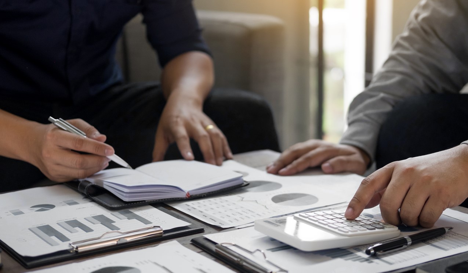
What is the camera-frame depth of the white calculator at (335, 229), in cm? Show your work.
Edges: (254, 226), (399, 233)
Actual span parallel to the image plane ≈ 18.7 cm
Apparent span = √((399 − 254)² + (233 − 226)²) = 145 px
Focal length ≈ 1080 px
Depth = focal length × actual span / apparent span = 1080 × 18.7 / 145 = 139.3 cm
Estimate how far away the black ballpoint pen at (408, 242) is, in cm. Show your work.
Edges: (364, 252), (452, 228)
Actual span parallel to the image plane ≈ 11.6 cm
Apparent span = √((452 − 364)² + (252 − 228)²) = 91 px
Depth = focal length × actual span / apparent span = 1080 × 11.6 / 91 = 137.7 cm
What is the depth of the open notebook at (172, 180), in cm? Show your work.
Edges: (91, 183), (242, 174)
Actual span parallel to the image plane ≈ 22.4 cm
Apparent span = √((242 − 91)² + (183 − 174)²) = 151 px
Depth = focal length × actual span / apparent span = 1080 × 22.4 / 151 = 160.2 cm
